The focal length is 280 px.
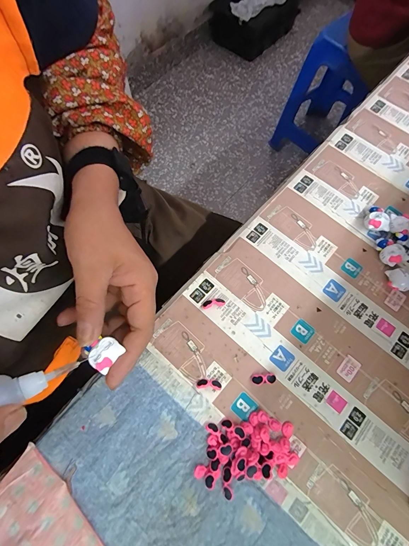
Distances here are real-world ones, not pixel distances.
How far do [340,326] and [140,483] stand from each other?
0.239 metres

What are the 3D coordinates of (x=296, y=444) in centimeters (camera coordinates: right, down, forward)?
(8.4, 15.6, 25.8)

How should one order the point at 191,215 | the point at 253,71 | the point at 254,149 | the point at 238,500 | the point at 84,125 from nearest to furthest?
the point at 238,500 < the point at 84,125 < the point at 191,215 < the point at 254,149 < the point at 253,71

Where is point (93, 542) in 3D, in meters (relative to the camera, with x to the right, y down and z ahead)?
(-0.090, 0.217, 0.228)

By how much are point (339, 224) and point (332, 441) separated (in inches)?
9.17

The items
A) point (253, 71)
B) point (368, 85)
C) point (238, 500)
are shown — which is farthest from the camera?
point (253, 71)

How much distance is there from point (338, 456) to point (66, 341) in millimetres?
301

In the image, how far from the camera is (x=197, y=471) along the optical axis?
240 millimetres

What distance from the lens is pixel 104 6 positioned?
0.298 m

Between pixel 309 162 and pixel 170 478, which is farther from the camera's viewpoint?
pixel 309 162

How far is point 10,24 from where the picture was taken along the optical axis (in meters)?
0.185

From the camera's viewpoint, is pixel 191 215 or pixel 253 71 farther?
pixel 253 71

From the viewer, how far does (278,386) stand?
0.897 ft

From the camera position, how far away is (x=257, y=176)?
126.4cm

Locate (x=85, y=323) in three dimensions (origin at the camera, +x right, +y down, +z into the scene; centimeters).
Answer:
(-9.2, 3.9, 22.0)

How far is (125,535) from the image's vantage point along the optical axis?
0.231 metres

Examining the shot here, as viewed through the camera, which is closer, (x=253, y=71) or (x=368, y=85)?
(x=368, y=85)

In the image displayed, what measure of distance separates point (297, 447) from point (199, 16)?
6.493 ft

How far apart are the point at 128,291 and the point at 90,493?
0.581 feet

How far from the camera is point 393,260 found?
0.310 m

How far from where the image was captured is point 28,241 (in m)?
0.208

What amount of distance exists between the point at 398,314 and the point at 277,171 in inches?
43.86

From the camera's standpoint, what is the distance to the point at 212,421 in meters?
0.261
